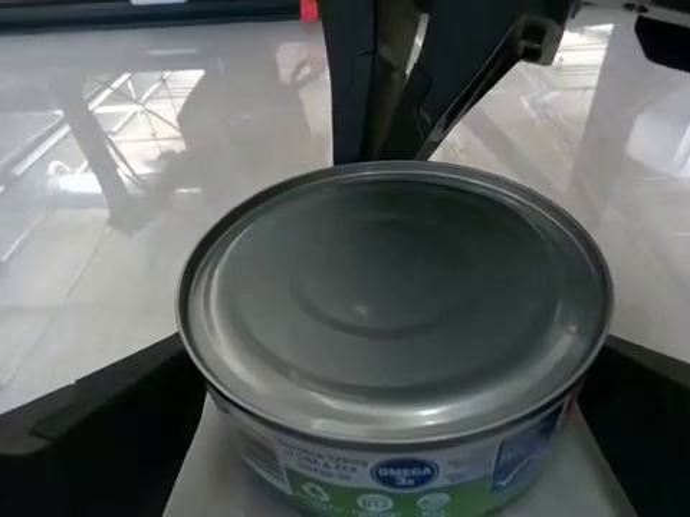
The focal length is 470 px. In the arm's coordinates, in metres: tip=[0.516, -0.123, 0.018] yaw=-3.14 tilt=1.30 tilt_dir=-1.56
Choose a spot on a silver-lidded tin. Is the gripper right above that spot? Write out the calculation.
Silver-lidded tin: at (396, 323)
Spot straight below the gripper: (392, 344)
Error right in the image ≈ -0.001 m
Error up in the image ≈ -0.015 m, ignoring height (the point only appears above the landing spot because of the viewpoint)
Image right, in the arm's axes = (cos(yaw), sin(yaw)) = (cos(-3.14), sin(-3.14)) = (-1.000, -0.002)
Image up, in the arm's axes = (-sin(yaw), cos(yaw)) = (0.002, -1.000)
Move = error right × image right + error up × image up = -0.001 × (-1.000, -0.002) + (-0.015) × (0.002, -1.000) = (0.001, 0.015) m
Target = tip + move = (0.516, -0.123) + (0.001, 0.015) = (0.517, -0.108) m
Distance to move = √(0.001² + 0.015²) = 0.015 m
Lined up (within 0.02 m)? 0.015 < 0.02, so yes
